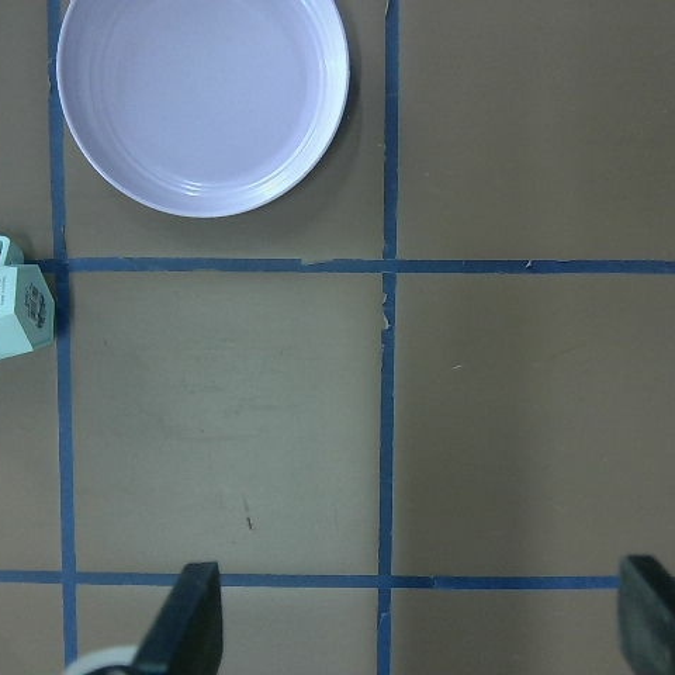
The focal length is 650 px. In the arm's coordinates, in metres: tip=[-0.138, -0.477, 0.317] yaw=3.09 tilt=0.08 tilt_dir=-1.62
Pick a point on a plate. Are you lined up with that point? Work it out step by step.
Plate: pixel (203, 106)
Where the gripper would land: (385, 401)
Offset right in the image ≈ -0.127 m
Offset up in the image ≈ 0.216 m
Image right, in the arm's axes = (cos(yaw), sin(yaw)) = (cos(3.09), sin(3.09)) = (-0.999, 0.052)
Image up, in the arm's axes = (-sin(yaw), cos(yaw)) = (-0.052, -0.999)
Move = offset right · image right + offset up · image up = -0.127 · (-0.999, 0.052) + 0.216 · (-0.052, -0.999) = (0.116, -0.222) m
New position = tip + move = (-0.138, -0.477) + (0.116, -0.222) = (-0.022, -0.699) m
Distance to move = √(0.116² + (-0.222)²) = 0.250 m
Lined up (within 0.02 m)? 0.250 ≥ 0.02, so no
